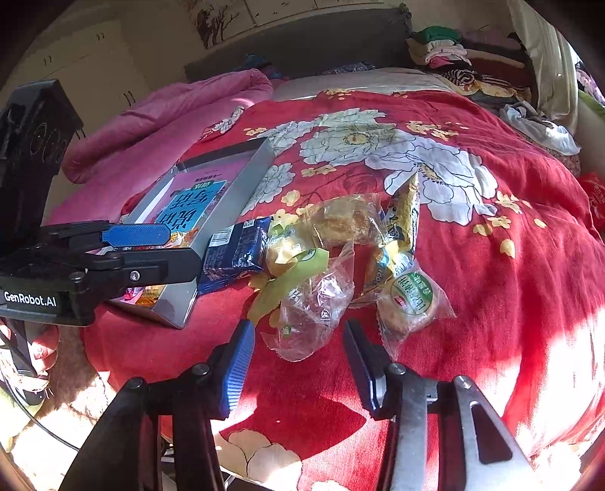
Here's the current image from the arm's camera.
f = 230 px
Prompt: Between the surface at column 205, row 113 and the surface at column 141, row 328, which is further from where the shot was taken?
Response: The surface at column 205, row 113.

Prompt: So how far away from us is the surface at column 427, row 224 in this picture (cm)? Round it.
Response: 17 centimeters.

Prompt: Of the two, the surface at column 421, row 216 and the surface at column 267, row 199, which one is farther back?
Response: The surface at column 267, row 199.

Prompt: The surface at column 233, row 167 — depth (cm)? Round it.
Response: 35 centimeters.

